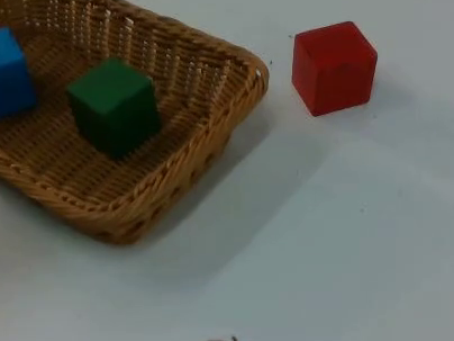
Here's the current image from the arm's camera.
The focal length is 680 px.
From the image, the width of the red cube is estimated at 73 mm.
